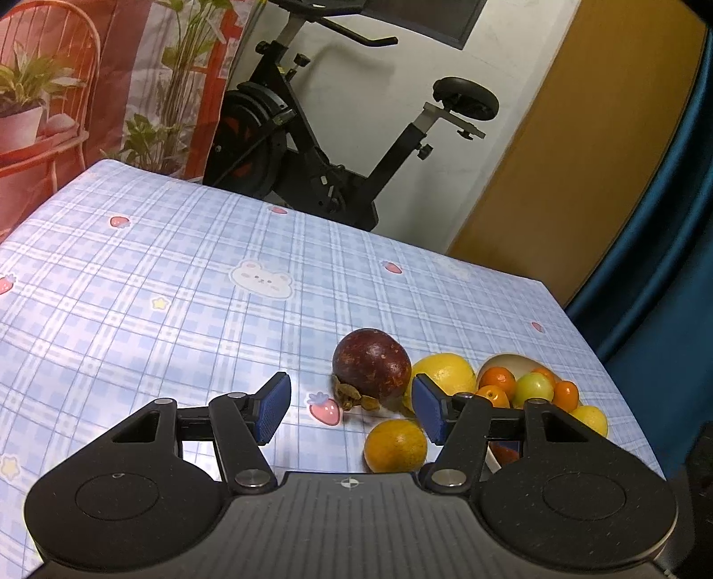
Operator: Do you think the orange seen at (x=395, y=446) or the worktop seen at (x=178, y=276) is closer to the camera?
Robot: orange
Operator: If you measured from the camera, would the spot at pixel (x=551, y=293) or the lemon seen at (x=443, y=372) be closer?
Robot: lemon seen at (x=443, y=372)
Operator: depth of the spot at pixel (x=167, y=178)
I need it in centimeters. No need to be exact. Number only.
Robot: 43
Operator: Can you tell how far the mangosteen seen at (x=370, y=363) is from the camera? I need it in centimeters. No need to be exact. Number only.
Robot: 23
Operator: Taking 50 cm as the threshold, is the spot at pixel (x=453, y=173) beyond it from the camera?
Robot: Yep
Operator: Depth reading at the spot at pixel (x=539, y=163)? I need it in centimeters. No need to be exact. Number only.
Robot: 57
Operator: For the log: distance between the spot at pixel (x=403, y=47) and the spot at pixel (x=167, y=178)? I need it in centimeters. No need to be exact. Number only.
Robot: 109
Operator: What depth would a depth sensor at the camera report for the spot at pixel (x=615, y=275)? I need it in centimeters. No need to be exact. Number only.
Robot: 60
